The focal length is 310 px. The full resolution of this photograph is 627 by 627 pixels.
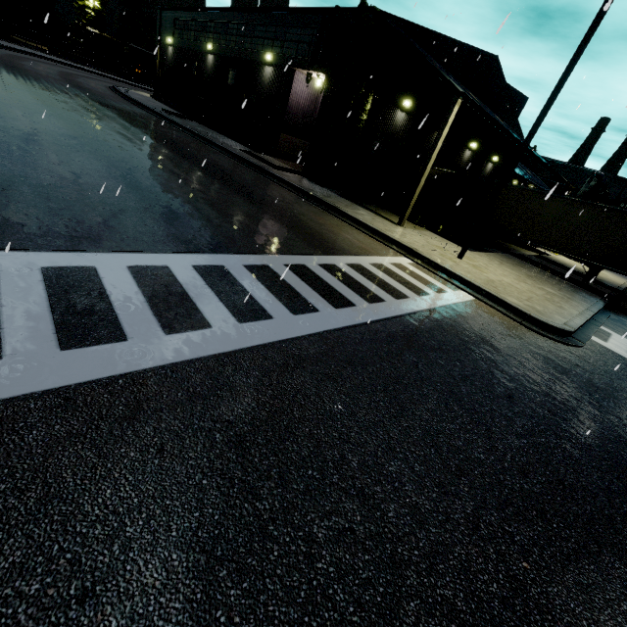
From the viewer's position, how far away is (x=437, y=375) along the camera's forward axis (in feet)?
17.1

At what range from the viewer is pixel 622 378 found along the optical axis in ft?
25.6

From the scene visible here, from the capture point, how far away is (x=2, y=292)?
3.72m

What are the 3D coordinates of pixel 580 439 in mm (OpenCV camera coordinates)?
(4205, 1983, 4938)

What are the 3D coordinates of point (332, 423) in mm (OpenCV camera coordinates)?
(220, 1270, 3611)

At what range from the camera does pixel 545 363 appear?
23.1 ft

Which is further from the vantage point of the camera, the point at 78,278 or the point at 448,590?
the point at 78,278

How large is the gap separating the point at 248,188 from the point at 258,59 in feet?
48.1

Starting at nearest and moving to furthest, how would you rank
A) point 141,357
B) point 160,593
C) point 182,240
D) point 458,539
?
point 160,593, point 458,539, point 141,357, point 182,240

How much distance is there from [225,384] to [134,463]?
120 cm

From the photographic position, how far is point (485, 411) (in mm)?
4758

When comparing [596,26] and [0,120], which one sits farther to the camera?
[0,120]

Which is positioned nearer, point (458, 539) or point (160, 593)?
point (160, 593)

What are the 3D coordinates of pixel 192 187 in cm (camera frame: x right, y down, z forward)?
(-393, -408, 1017)

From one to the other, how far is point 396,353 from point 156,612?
4.38 metres

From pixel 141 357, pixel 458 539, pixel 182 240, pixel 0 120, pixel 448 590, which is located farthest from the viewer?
pixel 0 120

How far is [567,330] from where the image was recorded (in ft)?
29.1

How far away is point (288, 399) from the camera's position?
372cm

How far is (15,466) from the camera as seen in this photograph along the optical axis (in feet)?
7.57

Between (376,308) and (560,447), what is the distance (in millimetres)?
3745

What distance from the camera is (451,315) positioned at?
7738mm

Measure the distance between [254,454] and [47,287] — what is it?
348cm

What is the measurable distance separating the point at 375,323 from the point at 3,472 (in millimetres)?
5240
